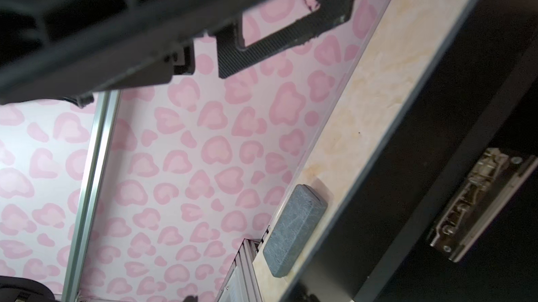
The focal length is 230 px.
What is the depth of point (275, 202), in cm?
61.4
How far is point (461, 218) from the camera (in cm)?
21.0
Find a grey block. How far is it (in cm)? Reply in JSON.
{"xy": [294, 231], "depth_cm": 39.0}
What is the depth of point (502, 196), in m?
0.19
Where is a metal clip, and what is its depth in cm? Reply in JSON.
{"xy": [480, 203], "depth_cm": 20.1}
